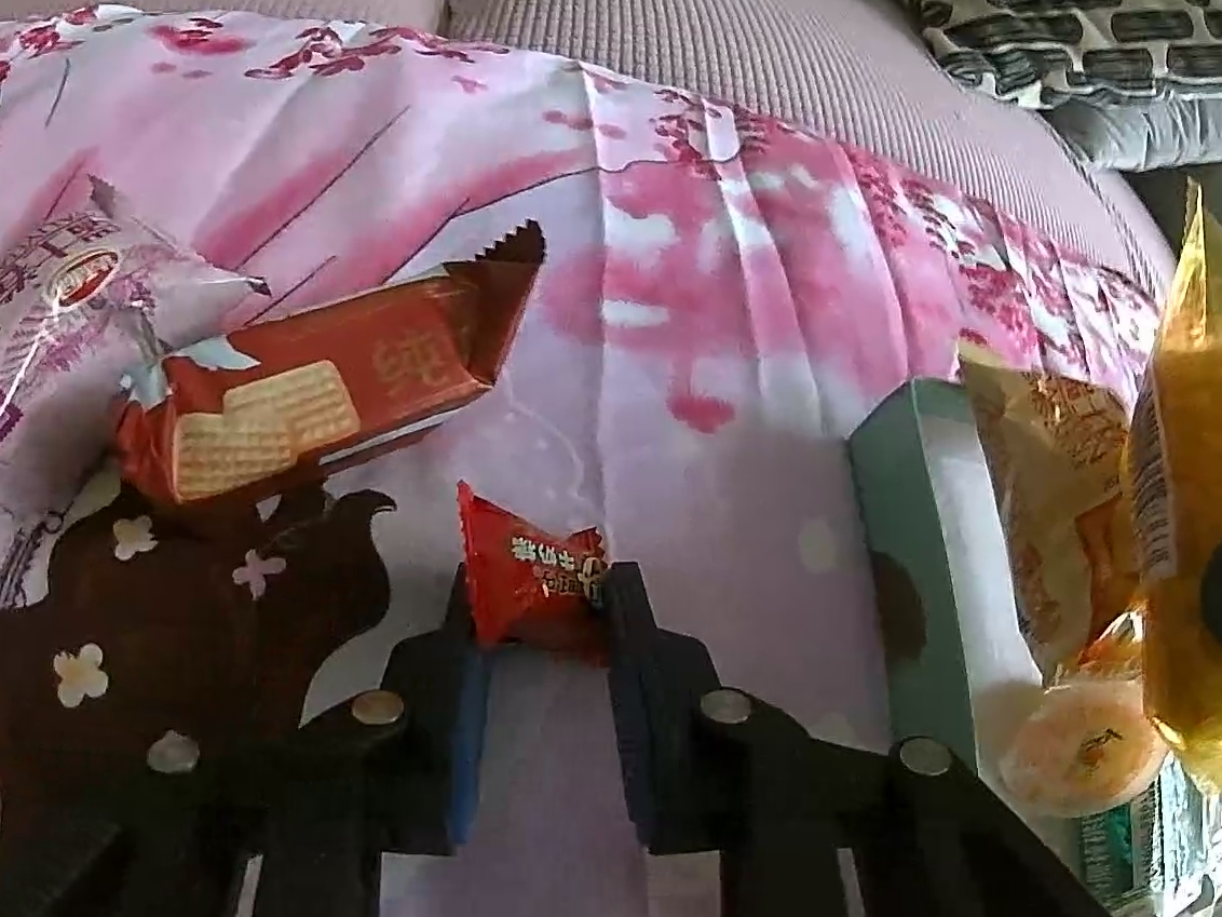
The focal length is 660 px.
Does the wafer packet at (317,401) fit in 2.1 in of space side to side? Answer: yes
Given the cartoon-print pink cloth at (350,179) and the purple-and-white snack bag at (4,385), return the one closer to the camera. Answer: The purple-and-white snack bag, it seems.
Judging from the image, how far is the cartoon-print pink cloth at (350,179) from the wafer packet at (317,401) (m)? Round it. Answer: approx 0.10 m
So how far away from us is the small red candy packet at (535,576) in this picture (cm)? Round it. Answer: About 11 cm.
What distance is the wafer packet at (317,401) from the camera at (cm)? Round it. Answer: About 10 cm.
